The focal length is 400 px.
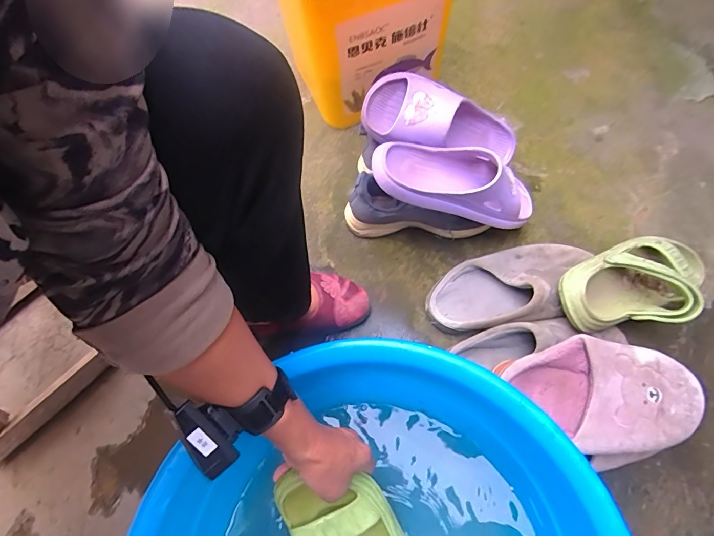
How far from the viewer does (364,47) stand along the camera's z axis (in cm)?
61.7

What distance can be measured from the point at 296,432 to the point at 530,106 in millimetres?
707

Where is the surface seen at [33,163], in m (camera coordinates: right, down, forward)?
(-0.147, -0.047, 0.180)

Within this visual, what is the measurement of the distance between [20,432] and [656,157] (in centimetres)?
109.1

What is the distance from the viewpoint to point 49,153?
0.588 feet

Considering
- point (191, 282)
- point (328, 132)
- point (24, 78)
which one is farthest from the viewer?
point (328, 132)

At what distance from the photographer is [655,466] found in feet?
1.73

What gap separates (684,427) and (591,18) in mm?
820

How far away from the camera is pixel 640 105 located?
74.8cm

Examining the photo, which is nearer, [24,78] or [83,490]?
[24,78]

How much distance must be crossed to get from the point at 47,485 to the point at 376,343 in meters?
0.52

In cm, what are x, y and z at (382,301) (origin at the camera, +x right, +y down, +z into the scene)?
(3.9, 5.2, 63.5)

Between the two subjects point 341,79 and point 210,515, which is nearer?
point 210,515

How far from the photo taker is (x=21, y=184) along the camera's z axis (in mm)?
184

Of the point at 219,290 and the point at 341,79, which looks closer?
the point at 219,290

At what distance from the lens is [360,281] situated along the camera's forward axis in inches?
25.43

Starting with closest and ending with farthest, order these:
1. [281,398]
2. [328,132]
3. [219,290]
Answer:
[219,290] < [281,398] < [328,132]

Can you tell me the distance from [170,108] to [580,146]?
0.72m

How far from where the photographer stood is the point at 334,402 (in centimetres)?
50.7

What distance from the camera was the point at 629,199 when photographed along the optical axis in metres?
0.68

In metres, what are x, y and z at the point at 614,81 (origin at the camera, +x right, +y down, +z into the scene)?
(0.499, -0.360, 0.785)

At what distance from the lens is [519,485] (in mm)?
455

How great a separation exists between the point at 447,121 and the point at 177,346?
0.46m
